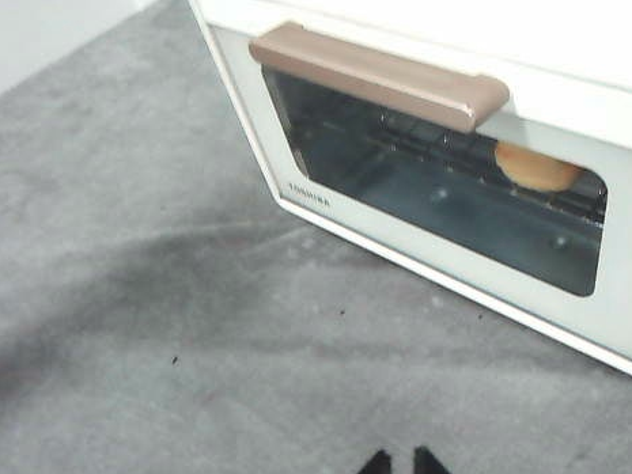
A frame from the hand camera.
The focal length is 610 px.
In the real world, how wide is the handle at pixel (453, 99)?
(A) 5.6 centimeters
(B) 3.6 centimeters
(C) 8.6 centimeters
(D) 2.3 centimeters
(D)

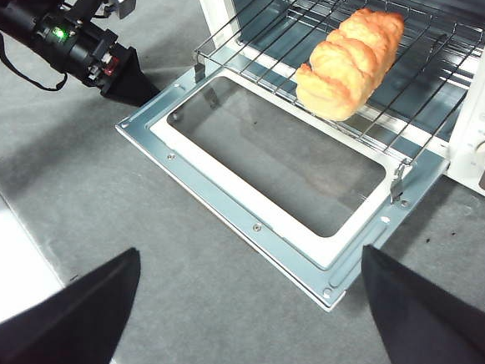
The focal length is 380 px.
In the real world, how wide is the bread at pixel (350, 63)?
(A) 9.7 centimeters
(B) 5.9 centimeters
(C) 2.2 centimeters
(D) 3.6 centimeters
(B)

